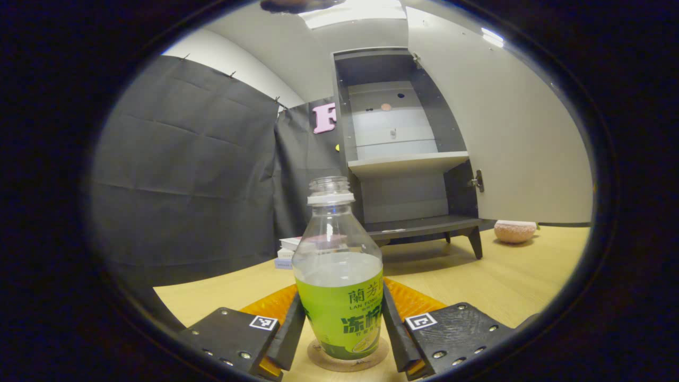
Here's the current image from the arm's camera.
- In terms of distance to the camera, which is greater: the spot at (208, 184) or the bottle at (338, 276)?
- the spot at (208, 184)
- Which object lies further away from the lens, the spot at (342, 313) or the spot at (285, 124)?
- the spot at (285, 124)
- What's the straight distance from the bottle at (338, 276) over to the spot at (383, 162)?
- about 14.1 in
- Need depth of the spot at (376, 127) from the camera.
- about 27.3 in
- For the log: distance between the spot at (208, 184) and the spot at (470, 163)?
- about 43.7 in
- Estimate the camera's range to the spot at (470, 163).
- about 13.7 in
- What's the depth to the spot at (383, 162)?
- about 15.6 in
- Camera-to-spot at (365, 156) range?
- about 27.1 in
